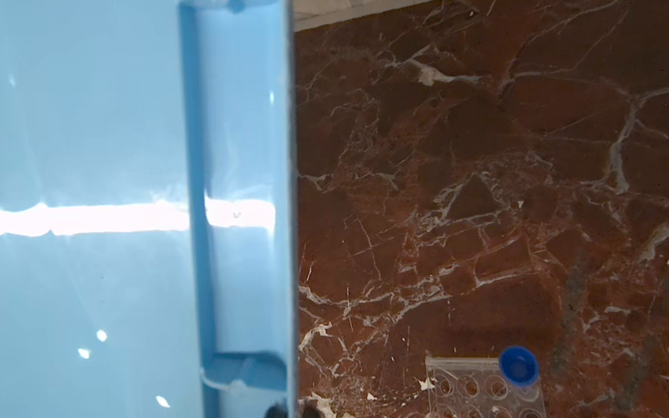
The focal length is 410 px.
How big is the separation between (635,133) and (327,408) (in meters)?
0.341

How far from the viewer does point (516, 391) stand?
13.19 inches

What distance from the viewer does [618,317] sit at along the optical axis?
0.330 m

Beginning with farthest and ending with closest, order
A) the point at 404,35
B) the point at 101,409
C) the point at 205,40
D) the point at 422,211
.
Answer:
1. the point at 404,35
2. the point at 422,211
3. the point at 101,409
4. the point at 205,40

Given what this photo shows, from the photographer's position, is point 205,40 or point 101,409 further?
point 101,409

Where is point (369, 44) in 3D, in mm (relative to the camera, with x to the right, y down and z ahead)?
(40, -191, 512)

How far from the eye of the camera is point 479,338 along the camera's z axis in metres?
0.360

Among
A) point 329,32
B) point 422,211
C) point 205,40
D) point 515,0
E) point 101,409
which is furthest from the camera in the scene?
point 329,32

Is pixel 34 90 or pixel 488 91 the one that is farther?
pixel 488 91

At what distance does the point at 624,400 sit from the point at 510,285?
9.6cm

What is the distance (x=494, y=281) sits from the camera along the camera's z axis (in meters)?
0.369

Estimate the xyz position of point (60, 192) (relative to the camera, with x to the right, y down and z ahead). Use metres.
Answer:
(-0.072, -0.004, 0.100)

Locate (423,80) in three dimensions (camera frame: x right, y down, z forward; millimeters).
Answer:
(94, -133, 463)

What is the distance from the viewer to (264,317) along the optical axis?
0.100 m

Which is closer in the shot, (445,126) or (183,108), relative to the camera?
(183,108)

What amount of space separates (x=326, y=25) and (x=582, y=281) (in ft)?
1.340

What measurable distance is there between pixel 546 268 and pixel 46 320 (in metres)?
0.352

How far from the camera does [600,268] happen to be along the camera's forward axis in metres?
0.345

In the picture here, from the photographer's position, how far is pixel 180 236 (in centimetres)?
9.8

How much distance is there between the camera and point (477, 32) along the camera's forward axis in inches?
17.97

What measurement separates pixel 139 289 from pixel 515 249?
13.19 inches

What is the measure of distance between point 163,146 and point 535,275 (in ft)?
1.114

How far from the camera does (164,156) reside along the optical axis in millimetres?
93
